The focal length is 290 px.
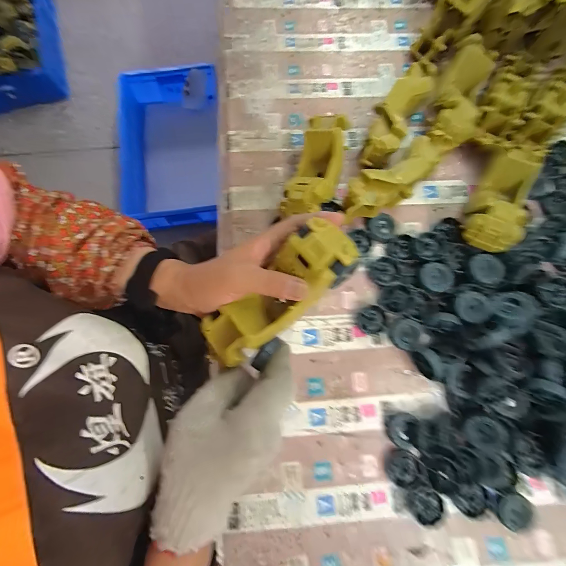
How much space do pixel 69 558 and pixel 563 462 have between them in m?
0.46

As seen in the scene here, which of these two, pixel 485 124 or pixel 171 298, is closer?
pixel 171 298

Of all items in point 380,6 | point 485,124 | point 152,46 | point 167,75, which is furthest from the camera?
point 152,46

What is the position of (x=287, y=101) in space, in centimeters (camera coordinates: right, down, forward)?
(0.7, -28.7, 45.7)

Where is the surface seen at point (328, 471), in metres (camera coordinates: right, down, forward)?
(0.053, 0.222, 0.339)

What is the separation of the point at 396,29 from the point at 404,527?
0.75 m

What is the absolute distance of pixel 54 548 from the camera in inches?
6.86

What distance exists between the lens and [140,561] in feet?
0.73

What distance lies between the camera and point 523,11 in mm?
390

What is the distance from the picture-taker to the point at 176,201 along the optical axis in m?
1.20

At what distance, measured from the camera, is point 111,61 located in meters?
1.49

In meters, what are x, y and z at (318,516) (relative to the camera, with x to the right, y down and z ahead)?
(0.041, 0.267, 0.330)

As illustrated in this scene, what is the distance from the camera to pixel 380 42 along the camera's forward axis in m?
0.49

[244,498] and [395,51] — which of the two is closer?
[244,498]

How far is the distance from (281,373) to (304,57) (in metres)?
0.50

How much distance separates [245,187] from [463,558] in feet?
1.71

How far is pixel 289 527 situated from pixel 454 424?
0.727ft

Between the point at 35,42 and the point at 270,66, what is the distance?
1.40 metres

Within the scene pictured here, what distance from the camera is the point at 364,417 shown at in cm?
35.0

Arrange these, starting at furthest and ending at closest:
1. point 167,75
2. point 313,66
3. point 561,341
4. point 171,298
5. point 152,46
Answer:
point 152,46 → point 167,75 → point 313,66 → point 561,341 → point 171,298

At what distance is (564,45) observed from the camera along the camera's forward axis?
1.490 feet

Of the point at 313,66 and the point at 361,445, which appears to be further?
the point at 313,66

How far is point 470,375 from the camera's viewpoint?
1.096 feet
